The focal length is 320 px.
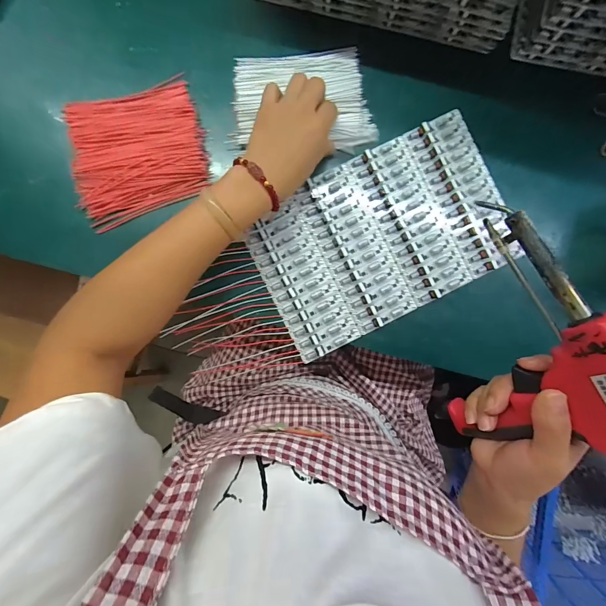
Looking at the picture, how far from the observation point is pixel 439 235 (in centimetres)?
37.7

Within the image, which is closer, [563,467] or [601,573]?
[563,467]

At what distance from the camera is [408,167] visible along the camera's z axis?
37.6 cm

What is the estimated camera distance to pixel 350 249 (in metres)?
0.373

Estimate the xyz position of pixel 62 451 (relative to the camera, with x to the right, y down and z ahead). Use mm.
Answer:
(-149, 92, 195)

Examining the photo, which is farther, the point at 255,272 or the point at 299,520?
the point at 255,272

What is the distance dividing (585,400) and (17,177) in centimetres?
59.1

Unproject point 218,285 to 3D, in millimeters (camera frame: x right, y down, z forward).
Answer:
(-99, -20, 368)

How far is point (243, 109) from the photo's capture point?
364 millimetres

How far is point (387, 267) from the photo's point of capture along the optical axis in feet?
1.234

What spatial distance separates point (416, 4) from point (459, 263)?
0.282m

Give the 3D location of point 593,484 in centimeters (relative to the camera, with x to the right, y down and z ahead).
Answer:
(91.6, 57.2, 99.4)

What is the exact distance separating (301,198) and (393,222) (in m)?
0.112

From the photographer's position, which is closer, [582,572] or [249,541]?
[249,541]

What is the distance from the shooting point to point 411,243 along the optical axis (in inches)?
14.47

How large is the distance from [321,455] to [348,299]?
0.601 ft

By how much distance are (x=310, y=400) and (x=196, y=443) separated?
0.574 feet

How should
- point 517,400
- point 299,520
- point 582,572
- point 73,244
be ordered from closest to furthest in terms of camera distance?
point 299,520 < point 517,400 < point 73,244 < point 582,572

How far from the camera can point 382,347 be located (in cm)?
38.2

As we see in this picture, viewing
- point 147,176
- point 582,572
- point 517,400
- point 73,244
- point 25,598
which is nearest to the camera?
point 25,598

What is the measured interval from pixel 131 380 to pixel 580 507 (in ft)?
4.933

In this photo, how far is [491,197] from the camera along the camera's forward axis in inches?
14.83

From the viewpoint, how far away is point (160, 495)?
7.73 inches
